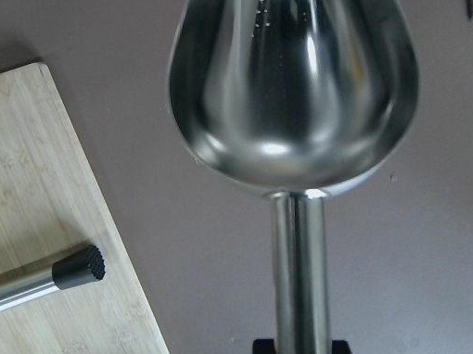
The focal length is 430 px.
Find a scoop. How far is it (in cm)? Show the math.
Pixel: (294, 66)
Endpoints: (186, 141), (406, 128)
Size in pixels = sqrt((406 - 186)**2 + (141 - 128)**2) = 220 px
True size ~ 6.9 cm
Distance = focal length * true size / size in pixels = 430 * 6.9 / 220 = 13.5 cm
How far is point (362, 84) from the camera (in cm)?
13.2
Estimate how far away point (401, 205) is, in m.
0.435
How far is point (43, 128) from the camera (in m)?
0.368
